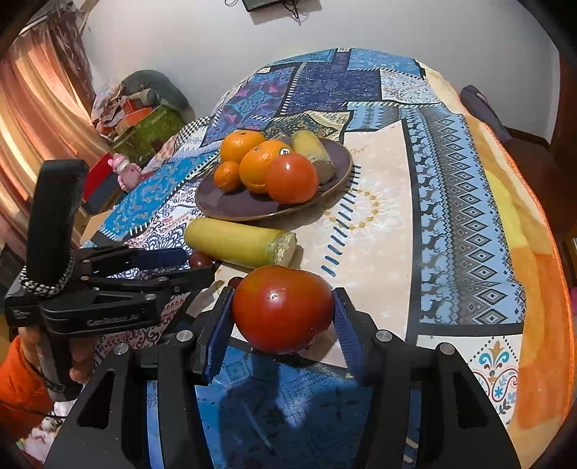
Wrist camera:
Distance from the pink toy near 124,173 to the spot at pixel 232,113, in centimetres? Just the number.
69.7

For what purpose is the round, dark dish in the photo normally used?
Holding or serving food

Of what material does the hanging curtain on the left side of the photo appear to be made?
The curtain appears to be made of fabric.

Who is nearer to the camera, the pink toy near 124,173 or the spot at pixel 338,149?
spot at pixel 338,149

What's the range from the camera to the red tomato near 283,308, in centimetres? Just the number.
9.2

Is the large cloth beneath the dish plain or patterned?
Patterned

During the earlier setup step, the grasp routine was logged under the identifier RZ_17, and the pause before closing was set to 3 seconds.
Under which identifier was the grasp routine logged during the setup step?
RZ_17

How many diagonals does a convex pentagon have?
A convex pentagon has five diagonals.

